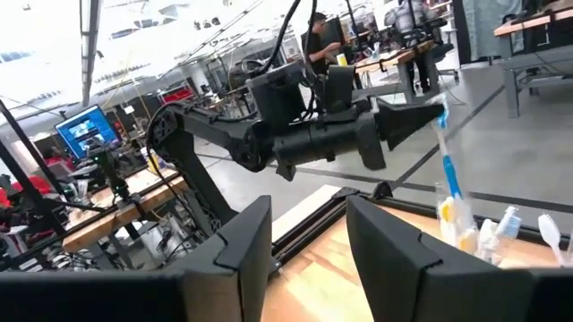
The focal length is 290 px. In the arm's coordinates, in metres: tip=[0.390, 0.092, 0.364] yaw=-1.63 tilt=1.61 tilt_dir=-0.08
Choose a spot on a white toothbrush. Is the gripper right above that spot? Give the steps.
White toothbrush: pixel (548, 227)
Where the gripper would land: below the image
Gap right in the image: about 0.205 m
Gap up in the image: about 0.170 m
Image right, in the arm's axes = (cos(yaw), sin(yaw)) = (cos(-1.63), sin(-1.63)) = (-0.059, -0.998)
Image up, in the arm's axes = (-sin(yaw), cos(yaw)) = (0.998, -0.059)
Move = gap right * image right + gap up * image up = 0.205 * (-0.059, -0.998) + 0.170 * (0.998, -0.059) = (0.158, -0.215) m
Goal = tip + move = (0.390, 0.092) + (0.158, -0.215) = (0.548, -0.123) m
Distance to move = sqrt(0.158^2 + (-0.215)^2) = 0.267 m
Lined up (within 0.02 m)? 0.267 >= 0.02, so no
